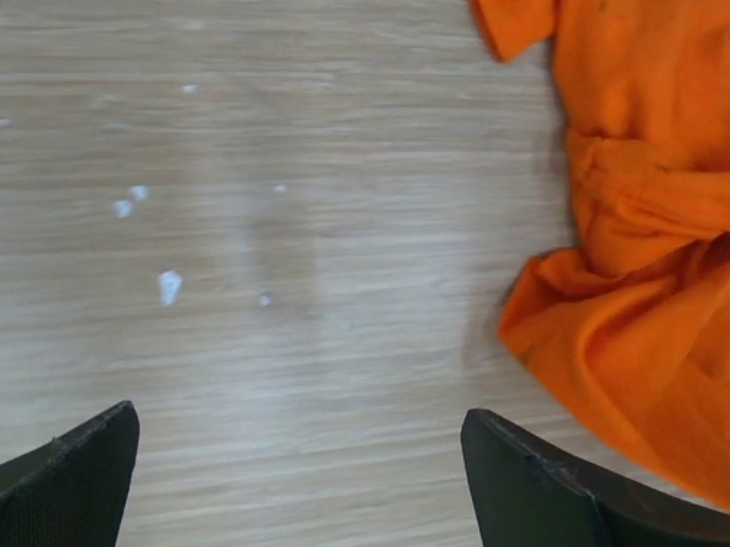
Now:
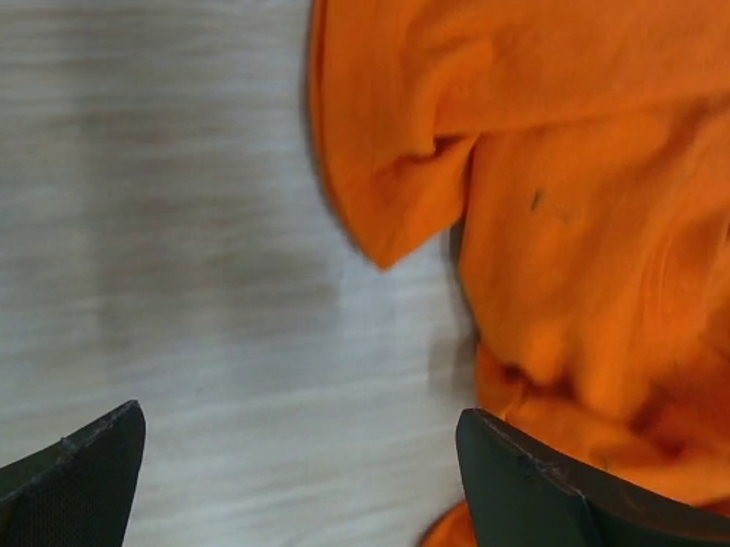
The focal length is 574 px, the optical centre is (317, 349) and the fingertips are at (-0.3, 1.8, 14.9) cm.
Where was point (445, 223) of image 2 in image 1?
[544, 32]
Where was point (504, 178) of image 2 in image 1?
out of view
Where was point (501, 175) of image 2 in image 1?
out of view
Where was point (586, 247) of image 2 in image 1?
[637, 33]
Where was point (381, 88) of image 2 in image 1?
out of view
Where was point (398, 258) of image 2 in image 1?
[514, 56]
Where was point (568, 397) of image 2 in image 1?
[635, 138]
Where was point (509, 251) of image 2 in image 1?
[587, 40]
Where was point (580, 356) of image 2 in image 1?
[640, 106]
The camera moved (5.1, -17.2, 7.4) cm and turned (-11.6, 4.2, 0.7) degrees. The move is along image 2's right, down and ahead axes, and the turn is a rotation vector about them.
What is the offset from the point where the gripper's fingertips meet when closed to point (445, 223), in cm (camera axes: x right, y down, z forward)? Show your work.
Match in image 1: (544, 32)
Lens distortion: small
Without the rotation = (544, 32) rotated by (11.6, -4.2, -0.7) degrees = (521, -132)
Disparity in y = -132 - 223 = -355 px
Pixels from centre = -132 - 349 = -481 px
Depth = (focal length * move down - pixels from centre * move ahead) / disparity = (574 * (-17.2) - (-481) * 7.4) / (-355) = (-9872.8 - (-3559.4)) / (-355) = -6313.4 / (-355) = 17.8 cm
Right of the camera = (x - centre x) * depth / focal length = (445 - 317) * 17.8 / 574 = 4.0 cm
Down from the camera = (y - centre y) * depth / focal length = (223 - 349) * 17.8 / 574 = -3.9 cm
Offset = (right, down, depth) - fingertips = (4.0, -3.9, 17.8) - (-0.3, 1.8, 14.9) = (4.3, -5.7, 2.9) cm
Would the fingertips close on that exact spot? no
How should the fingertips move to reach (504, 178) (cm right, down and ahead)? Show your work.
Match in image 1: out of view, so can't triangulate
Estimated depth: about 16.4 cm
Right of the camera = (x - centre x) * depth / focal length = (504 - 317) * 16.4 / 574 = 5.3 cm
Down from the camera = (y - centre y) * depth / focal length = (178 - 349) * 16.4 / 574 = -4.9 cm
Offset = (right, down, depth) - fingertips = (5.3, -4.9, 16.4) - (-0.3, 1.8, 14.9) = (5.6, -6.7, 1.5) cm
Would the fingertips close on that exact spot? no
